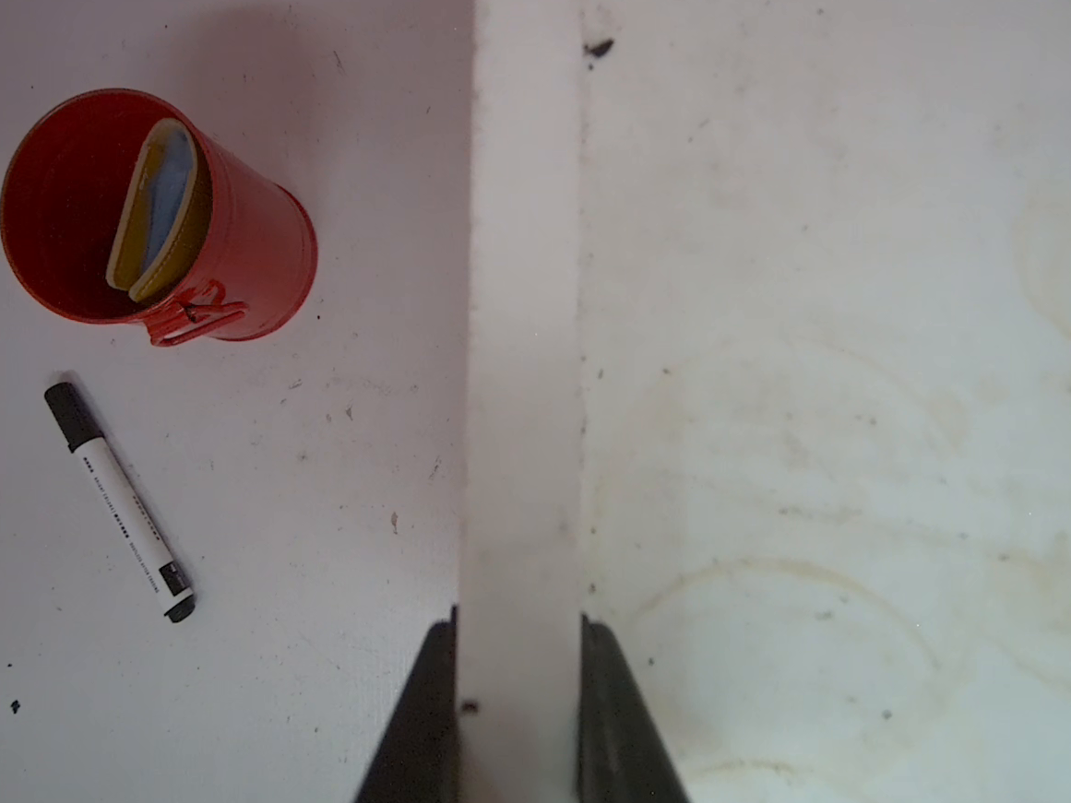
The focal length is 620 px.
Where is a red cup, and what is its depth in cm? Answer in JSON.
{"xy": [241, 289], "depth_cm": 29.5}
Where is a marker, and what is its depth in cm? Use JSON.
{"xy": [87, 443], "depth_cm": 35.7}
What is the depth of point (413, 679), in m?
0.082
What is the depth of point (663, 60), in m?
0.118
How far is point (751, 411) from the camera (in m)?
0.109
